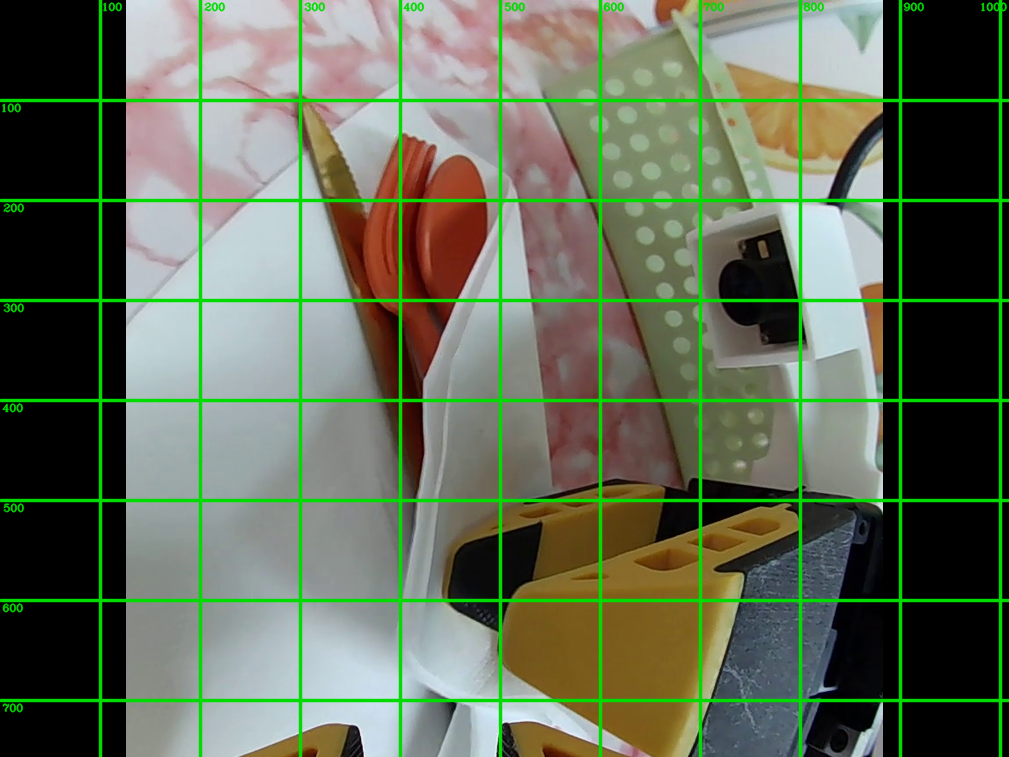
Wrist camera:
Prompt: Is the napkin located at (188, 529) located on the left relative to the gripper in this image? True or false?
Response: True.

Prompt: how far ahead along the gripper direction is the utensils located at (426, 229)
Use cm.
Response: 9.7

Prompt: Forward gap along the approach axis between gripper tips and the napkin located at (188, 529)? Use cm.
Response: 2.8

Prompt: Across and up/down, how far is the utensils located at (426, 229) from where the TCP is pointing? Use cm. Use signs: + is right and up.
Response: (0.9, 6.7)

